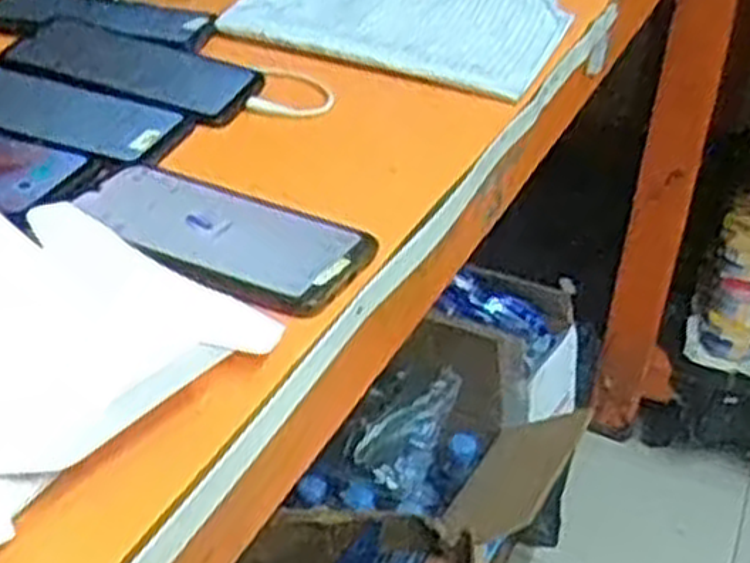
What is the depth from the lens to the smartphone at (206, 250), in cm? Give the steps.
Opposite edges: (84, 192), (350, 281)
Real span across the view ≈ 15.5 cm
Span in pixels = sqrt((350 - 84)^2 + (281 - 192)^2) = 280 px
Focal length ≈ 1080 px
Depth = focal length * real span / span in pixels = 1080 * 15.5 / 280 = 59.8 cm
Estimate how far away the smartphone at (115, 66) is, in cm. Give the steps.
Opposite edges: (22, 37), (246, 101)
Real span across the view ≈ 16.4 cm
Span in pixels = sqrt((246 - 22)^2 + (101 - 37)^2) = 233 px
Depth = focal length * real span / span in pixels = 1080 * 16.4 / 233 = 76.0 cm
